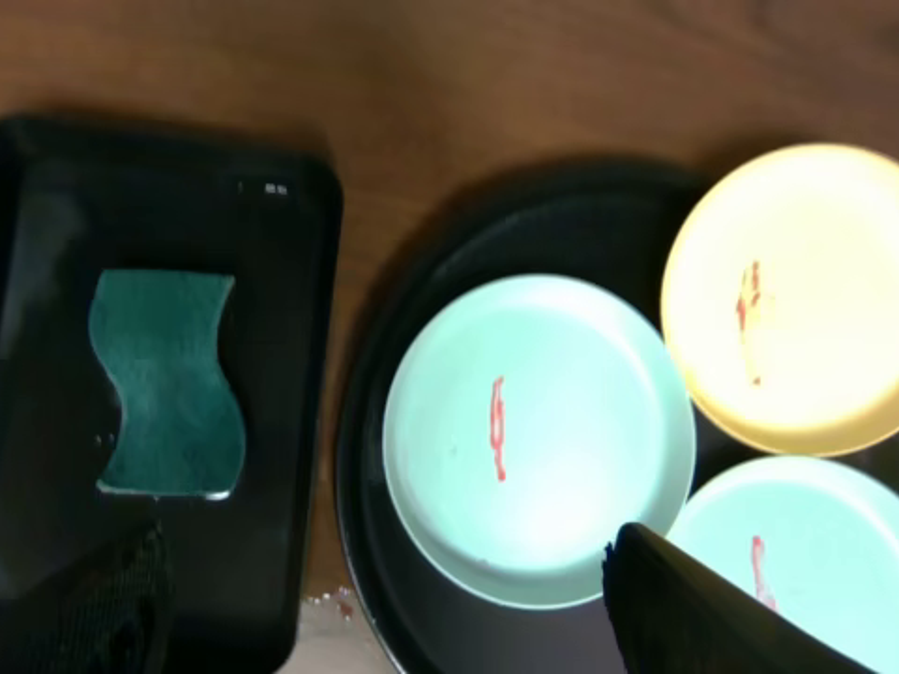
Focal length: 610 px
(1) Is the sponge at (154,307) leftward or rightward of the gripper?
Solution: left
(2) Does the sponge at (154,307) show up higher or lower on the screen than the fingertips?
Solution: higher
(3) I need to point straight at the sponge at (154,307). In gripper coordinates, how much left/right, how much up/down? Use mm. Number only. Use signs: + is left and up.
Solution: +121, -51
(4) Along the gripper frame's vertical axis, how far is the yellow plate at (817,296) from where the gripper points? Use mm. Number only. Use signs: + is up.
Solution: -71
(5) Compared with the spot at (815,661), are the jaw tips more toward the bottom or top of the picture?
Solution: top
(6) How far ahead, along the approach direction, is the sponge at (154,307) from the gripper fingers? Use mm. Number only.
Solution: 216
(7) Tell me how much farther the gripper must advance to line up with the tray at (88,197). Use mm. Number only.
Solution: 272
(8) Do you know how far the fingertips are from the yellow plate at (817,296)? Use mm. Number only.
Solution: 396
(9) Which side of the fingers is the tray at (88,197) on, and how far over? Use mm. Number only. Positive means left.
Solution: +171
